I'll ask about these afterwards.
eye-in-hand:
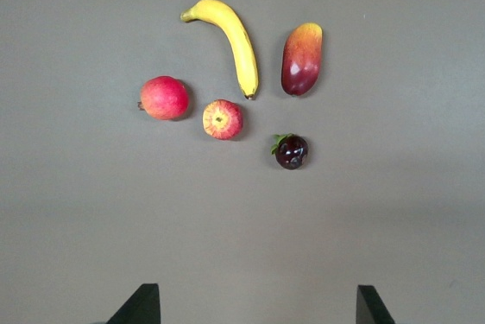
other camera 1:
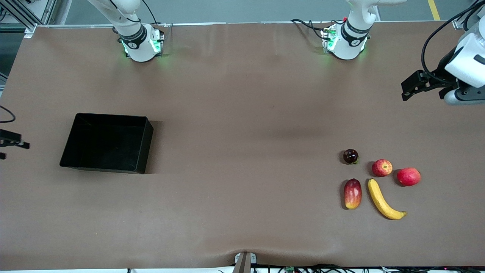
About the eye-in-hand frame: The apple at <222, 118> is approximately 6.5 centimeters in width.
